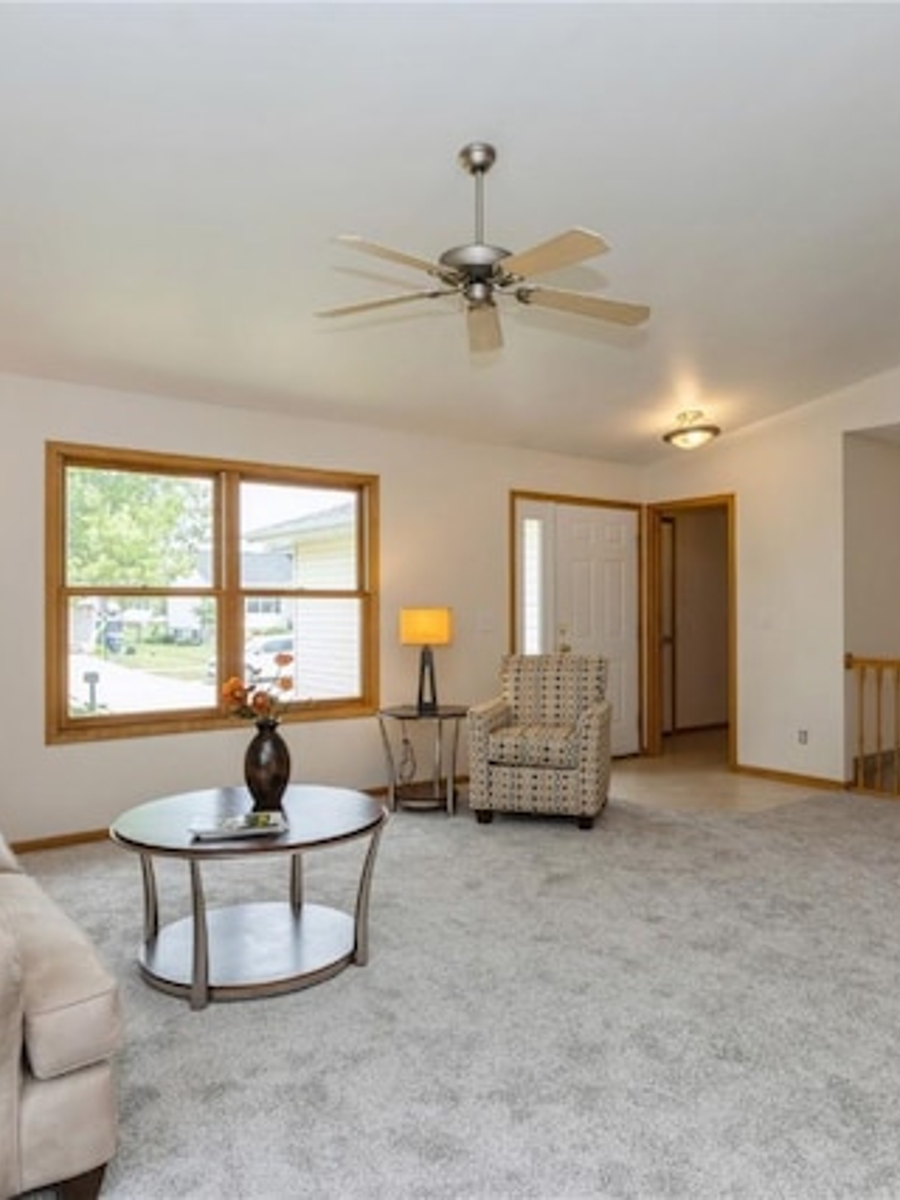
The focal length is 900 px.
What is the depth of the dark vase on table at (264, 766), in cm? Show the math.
Edge pixels: (267, 718), (267, 812)
True size ≈ 32.7 cm
Size in pixels = 812 − 718 = 94 px
Depth = focal length × true size ÷ size in pixels = 900 × 32.7 ÷ 94 = 313.1 cm
